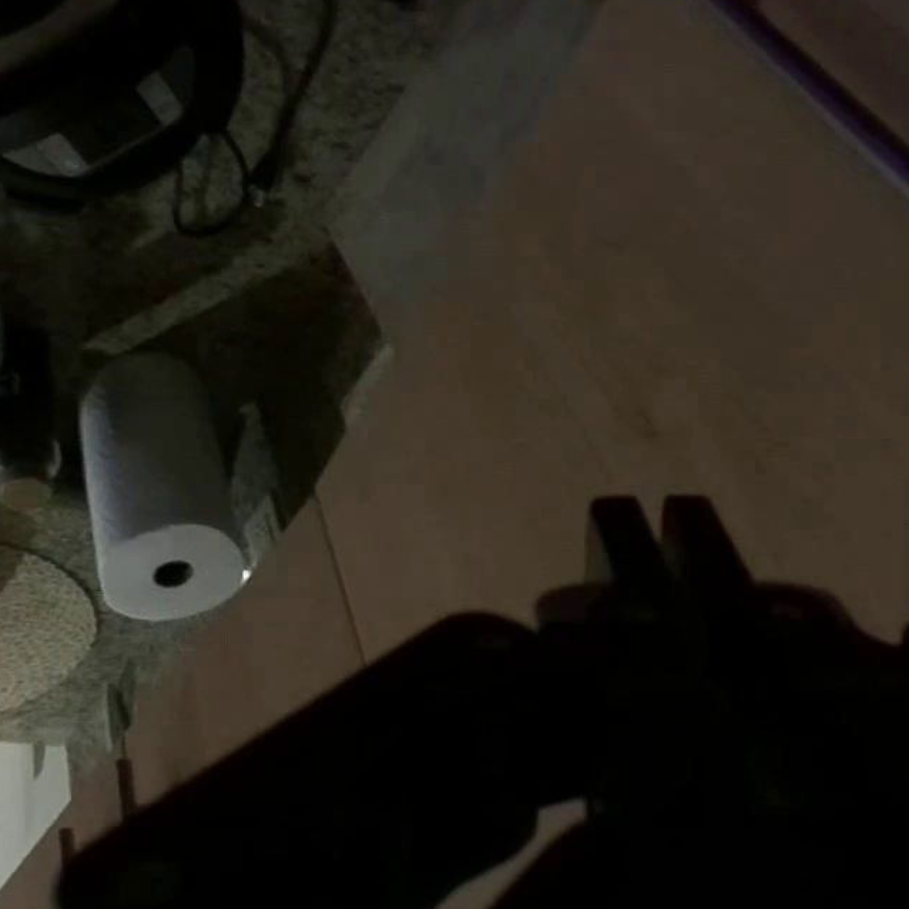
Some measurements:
1. To centre the paper towel roll by extending the frame, which side should I extend, left or right?
left
2. For a person standing where the camera is and facing the same way, which hand, left or right, is nearer to the paper towel roll?
left
